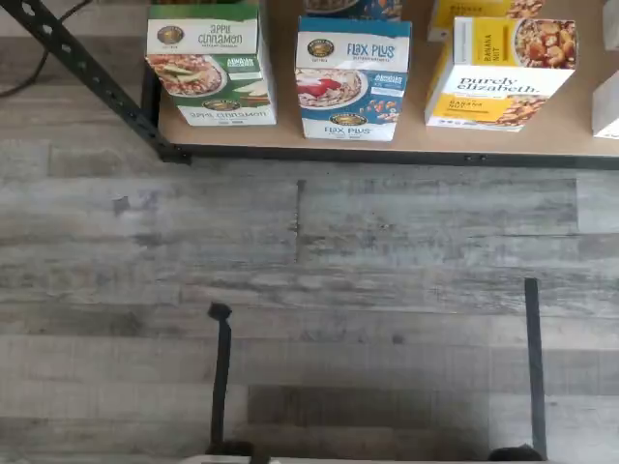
Tell me the distance between the camera and the yellow carton @ x=504, y=73. Answer in inches. Reply in plain English.
Answer:
Relative to the camera, the yellow carton @ x=504, y=73 sits at a depth of 25.7 in.
Tell me the distance between the camera and the green-and-white carton @ x=209, y=64. Answer in inches. Reply in plain English.
Answer:
Relative to the camera, the green-and-white carton @ x=209, y=64 sits at a depth of 25.9 in.
Tell me the distance between the camera and pixel x=332, y=438. Answer in inches. Reply in plain English.
Answer:
Relative to the camera, pixel x=332, y=438 sits at a depth of 33.8 in.
Tell me the distance between the camera and the bottom shelf @ x=285, y=106. Answer in inches. Reply in plain English.
Answer:
Relative to the camera, the bottom shelf @ x=285, y=106 sits at a depth of 33.3 in.
Tell me the distance between the camera and pixel x=40, y=64. Answer in inches. Reply in plain English.
Answer:
Relative to the camera, pixel x=40, y=64 sits at a depth of 38.1 in.
Tell me the distance between the camera and pixel x=484, y=390. Answer in inches. Reply in plain English.
Answer:
Relative to the camera, pixel x=484, y=390 sits at a depth of 33.7 in.
